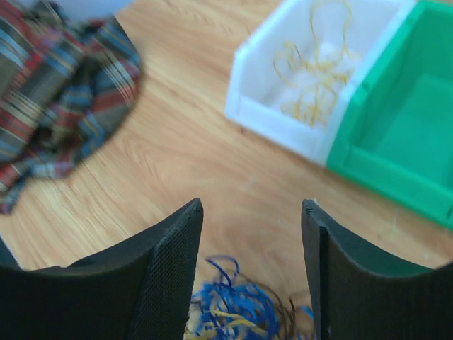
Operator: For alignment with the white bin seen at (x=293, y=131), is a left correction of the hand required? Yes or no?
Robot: No
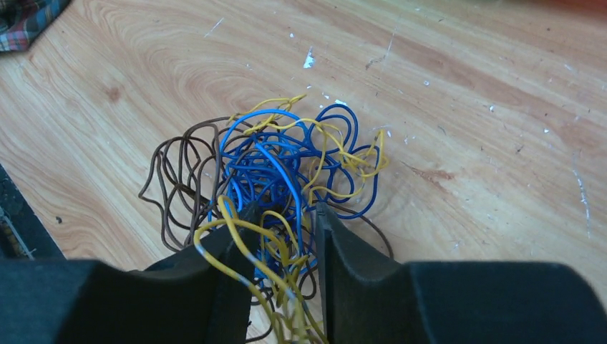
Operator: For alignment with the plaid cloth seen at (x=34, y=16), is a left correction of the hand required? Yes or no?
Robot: Yes
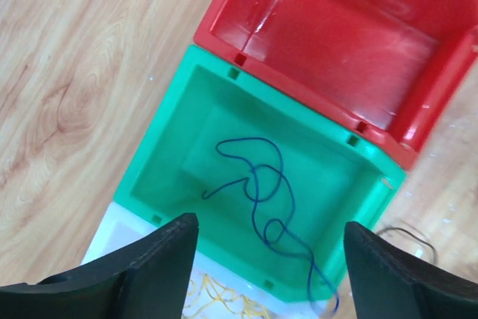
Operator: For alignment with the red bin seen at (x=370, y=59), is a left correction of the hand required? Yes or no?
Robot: No
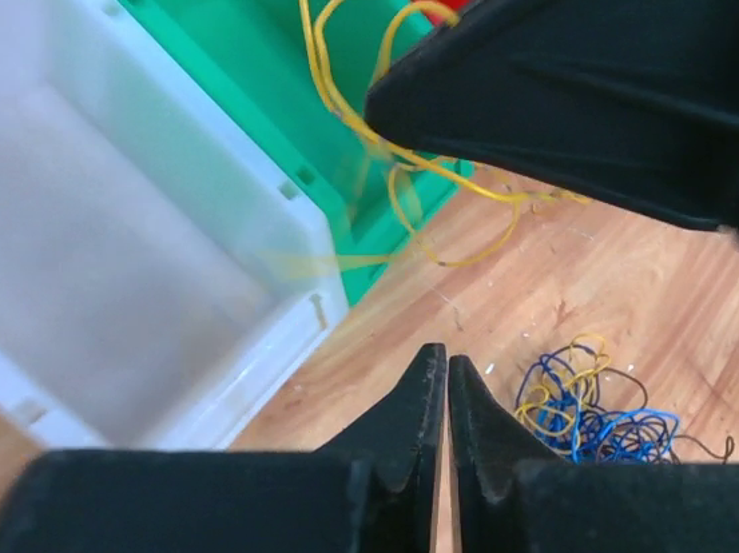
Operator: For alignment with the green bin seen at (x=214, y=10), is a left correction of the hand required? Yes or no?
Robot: Yes
